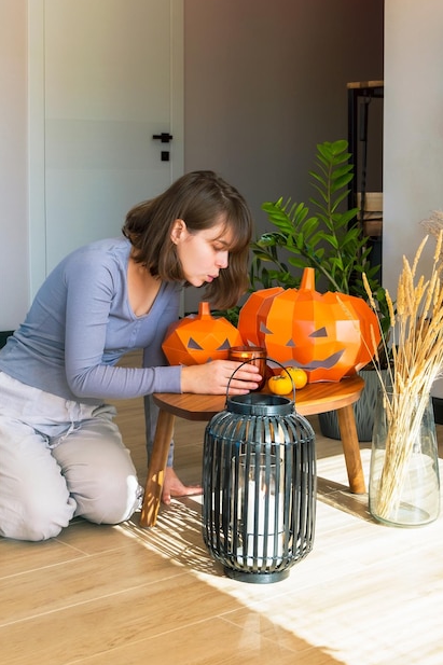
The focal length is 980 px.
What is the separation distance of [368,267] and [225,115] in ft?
8.92

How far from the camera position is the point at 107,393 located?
235cm

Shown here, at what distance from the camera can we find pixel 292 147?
658 cm

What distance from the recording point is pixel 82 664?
5.69ft

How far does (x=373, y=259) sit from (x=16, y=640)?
3.71m

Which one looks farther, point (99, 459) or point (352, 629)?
point (99, 459)

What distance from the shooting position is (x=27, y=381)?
2514 millimetres

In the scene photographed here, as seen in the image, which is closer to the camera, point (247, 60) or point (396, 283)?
point (396, 283)

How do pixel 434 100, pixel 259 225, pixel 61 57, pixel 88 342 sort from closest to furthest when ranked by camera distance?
1. pixel 88 342
2. pixel 434 100
3. pixel 61 57
4. pixel 259 225

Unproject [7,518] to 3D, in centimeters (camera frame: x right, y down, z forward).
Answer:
(-52, 45, 237)

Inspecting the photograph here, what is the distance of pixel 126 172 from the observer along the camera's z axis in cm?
573

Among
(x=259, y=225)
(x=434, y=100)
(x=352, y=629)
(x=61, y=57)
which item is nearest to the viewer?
(x=352, y=629)

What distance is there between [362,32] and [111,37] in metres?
2.18

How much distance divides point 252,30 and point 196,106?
2.25 ft

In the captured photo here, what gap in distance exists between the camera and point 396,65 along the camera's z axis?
371cm

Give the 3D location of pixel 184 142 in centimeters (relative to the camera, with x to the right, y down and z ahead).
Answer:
(-22, -115, 597)

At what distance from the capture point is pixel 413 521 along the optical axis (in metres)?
2.51

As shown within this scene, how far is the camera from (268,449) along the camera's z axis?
2043 millimetres

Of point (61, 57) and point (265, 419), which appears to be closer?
point (265, 419)

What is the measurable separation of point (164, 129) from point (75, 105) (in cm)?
63

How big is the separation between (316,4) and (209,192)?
4732mm

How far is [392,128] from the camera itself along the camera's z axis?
147 inches

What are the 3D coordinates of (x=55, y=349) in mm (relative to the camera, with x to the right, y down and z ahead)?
(-425, 44, 2516)
